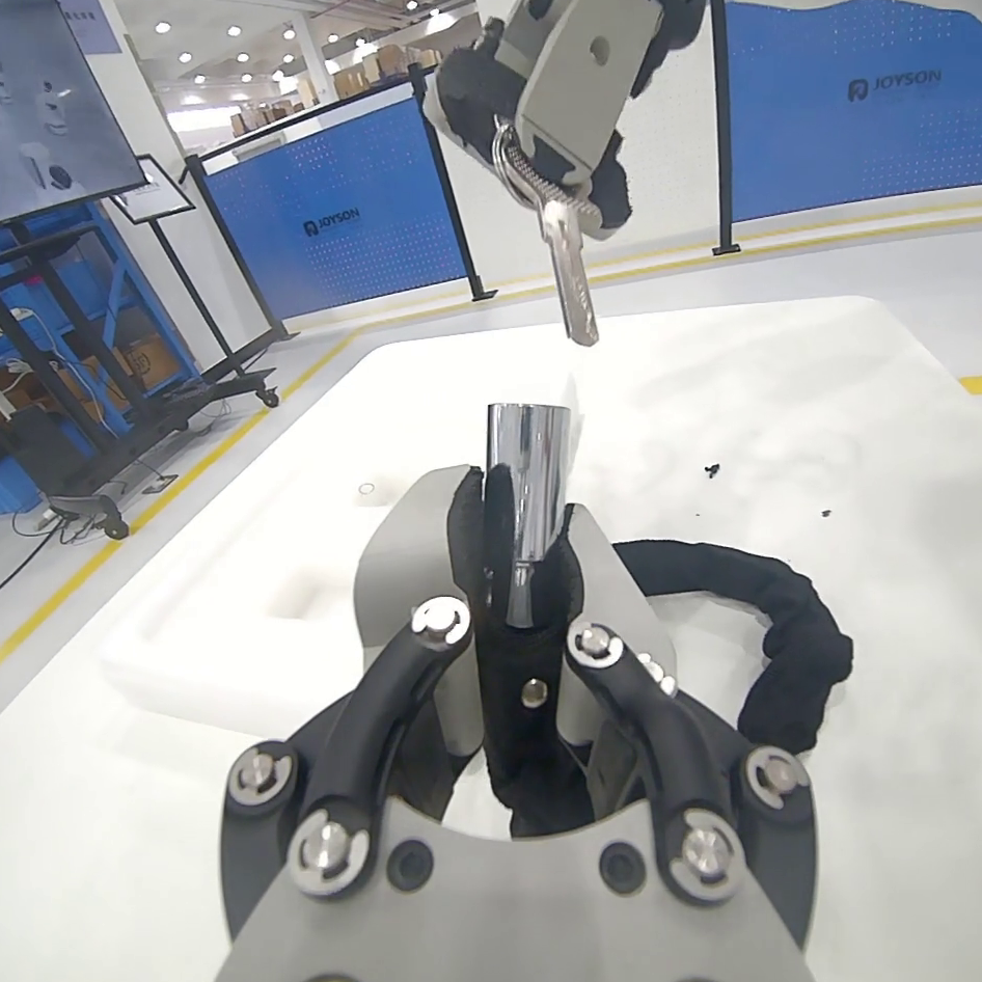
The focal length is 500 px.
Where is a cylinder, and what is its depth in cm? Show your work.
Location: (524, 437)
Edges: (522, 627), (529, 405)
Span in pixels = sqrt((529 - 522)^2 + (627 - 405)^2) = 222 px
Real span: about 4.8 cm
Depth = focal length * real span / span in pixels = 500 * 4.8 / 222 = 10.8 cm
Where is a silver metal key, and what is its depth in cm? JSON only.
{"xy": [562, 216], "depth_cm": 11.5}
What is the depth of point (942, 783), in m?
0.165
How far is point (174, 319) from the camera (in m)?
2.753
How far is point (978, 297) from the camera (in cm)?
164.6
